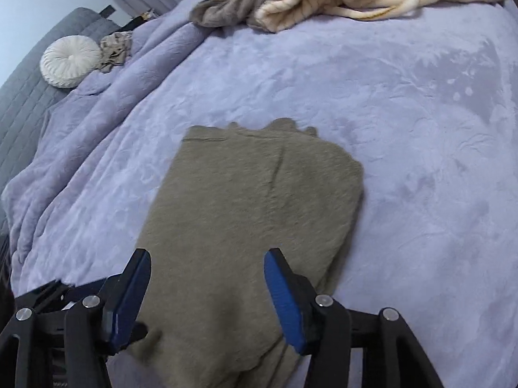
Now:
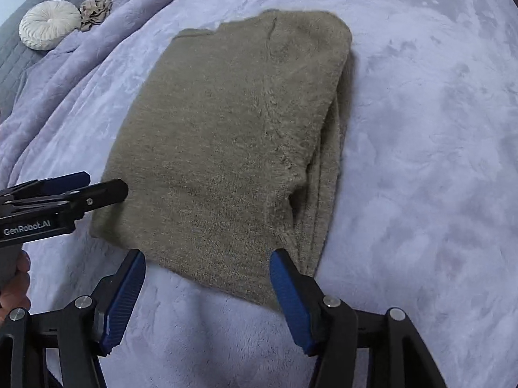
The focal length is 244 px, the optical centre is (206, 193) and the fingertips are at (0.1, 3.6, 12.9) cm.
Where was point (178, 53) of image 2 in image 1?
[190, 159]
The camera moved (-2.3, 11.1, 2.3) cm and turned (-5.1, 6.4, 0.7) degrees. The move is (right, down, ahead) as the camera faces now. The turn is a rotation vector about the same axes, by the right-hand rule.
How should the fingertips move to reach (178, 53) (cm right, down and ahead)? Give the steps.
Same point in image 1: (190, 159)
Lens distortion: too large to triangulate
Depth: about 24.7 cm
Right of the camera: about -3.2 cm
Down from the camera: about -16.2 cm
From the fingertips = (right, down, depth) - fingertips = (-3.2, -16.2, 24.7) - (0.1, 3.6, 12.9) = (-3.3, -19.8, 11.8) cm
Between the fingers? no
